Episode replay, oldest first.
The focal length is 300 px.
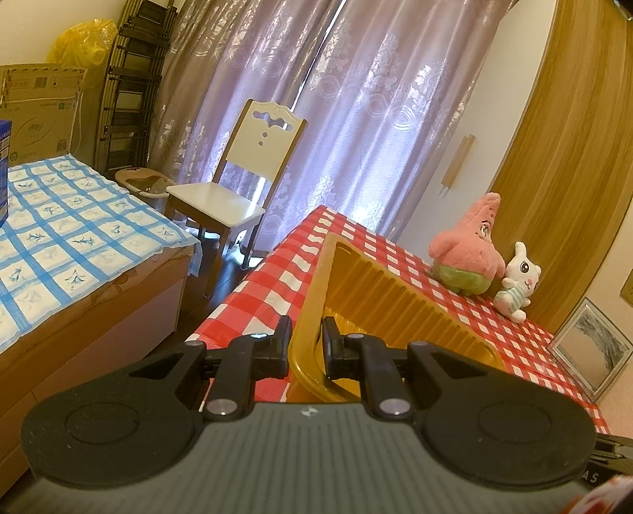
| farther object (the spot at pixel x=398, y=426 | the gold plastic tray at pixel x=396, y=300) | gold plastic tray at pixel x=396, y=300 |
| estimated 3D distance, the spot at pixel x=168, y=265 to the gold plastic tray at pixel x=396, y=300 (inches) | 27.9 |
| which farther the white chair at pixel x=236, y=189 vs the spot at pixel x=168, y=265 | white chair at pixel x=236, y=189 |
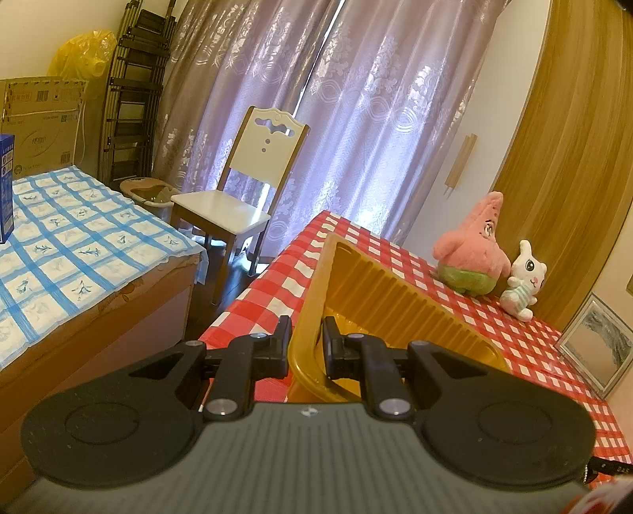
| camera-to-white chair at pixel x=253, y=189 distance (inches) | 62.8 |
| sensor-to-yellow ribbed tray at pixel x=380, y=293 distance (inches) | 11.3 |
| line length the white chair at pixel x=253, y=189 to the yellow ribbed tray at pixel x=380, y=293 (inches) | 55.6 |
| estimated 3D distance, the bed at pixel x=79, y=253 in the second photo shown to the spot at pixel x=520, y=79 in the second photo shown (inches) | 51.0 |
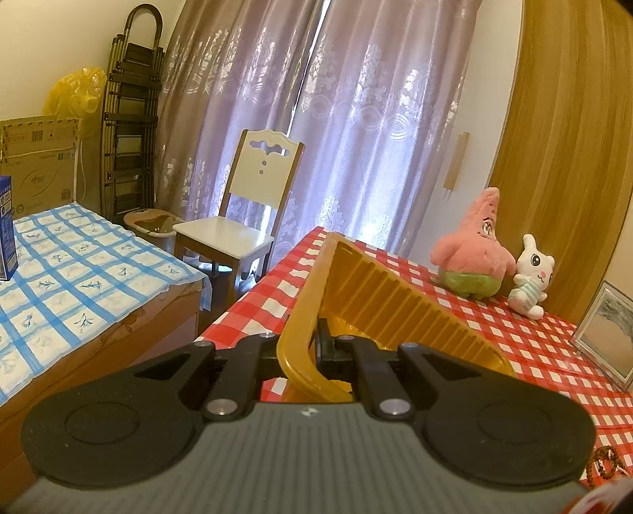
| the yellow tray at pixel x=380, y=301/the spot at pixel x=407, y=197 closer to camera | yellow tray at pixel x=380, y=301 |
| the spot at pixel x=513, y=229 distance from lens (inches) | 23.3 |
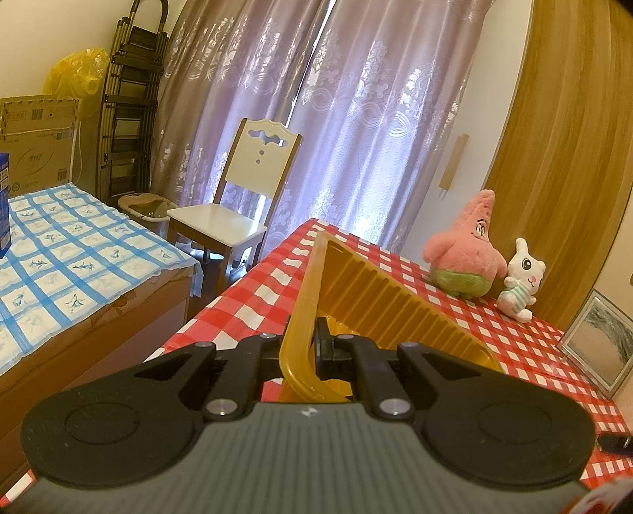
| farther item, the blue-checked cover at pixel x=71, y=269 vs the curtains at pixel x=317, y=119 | curtains |
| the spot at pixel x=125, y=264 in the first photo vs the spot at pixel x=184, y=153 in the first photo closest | spot at pixel x=125, y=264 in the first photo |
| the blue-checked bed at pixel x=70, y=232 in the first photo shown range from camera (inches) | 23.4 |
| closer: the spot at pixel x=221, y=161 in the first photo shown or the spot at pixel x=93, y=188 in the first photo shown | spot at pixel x=93, y=188 in the first photo shown |
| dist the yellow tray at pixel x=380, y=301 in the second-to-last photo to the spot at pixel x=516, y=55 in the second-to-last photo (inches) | 28.8 |
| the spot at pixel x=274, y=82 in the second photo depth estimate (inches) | 56.1 |
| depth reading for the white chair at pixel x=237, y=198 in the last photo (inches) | 63.8 |
